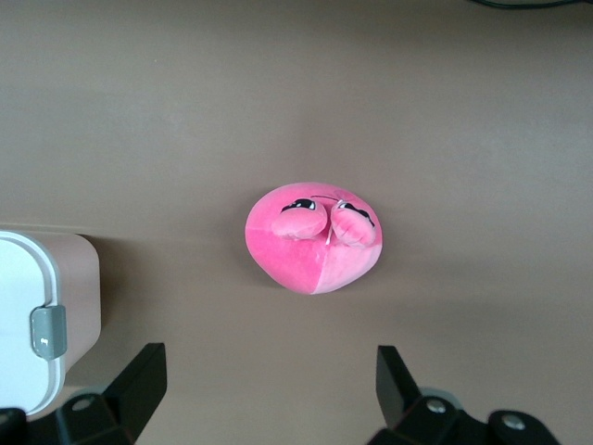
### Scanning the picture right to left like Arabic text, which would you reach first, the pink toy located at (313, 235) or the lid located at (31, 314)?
The pink toy

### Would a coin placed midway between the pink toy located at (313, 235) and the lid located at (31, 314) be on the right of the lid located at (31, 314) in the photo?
Yes

